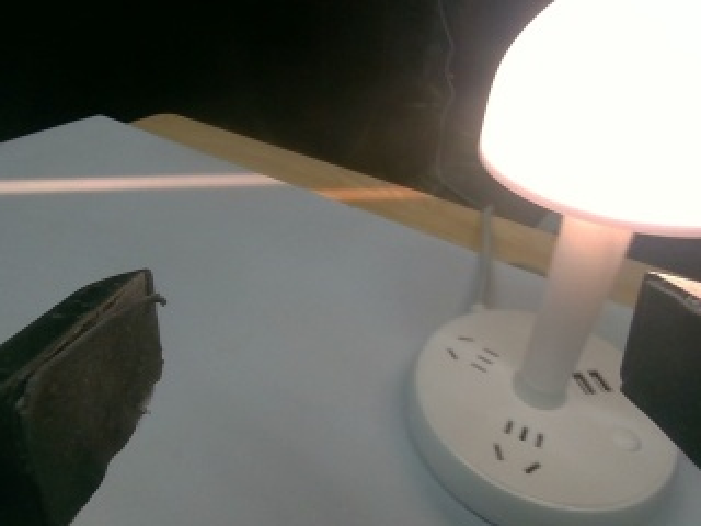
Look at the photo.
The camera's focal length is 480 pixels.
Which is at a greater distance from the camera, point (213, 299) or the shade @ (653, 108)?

point (213, 299)

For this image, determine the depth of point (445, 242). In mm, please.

~382 millimetres

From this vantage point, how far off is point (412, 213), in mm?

~454 millimetres

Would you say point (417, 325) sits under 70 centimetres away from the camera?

yes

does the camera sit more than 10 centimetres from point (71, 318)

no

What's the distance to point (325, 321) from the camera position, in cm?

~30.1 centimetres

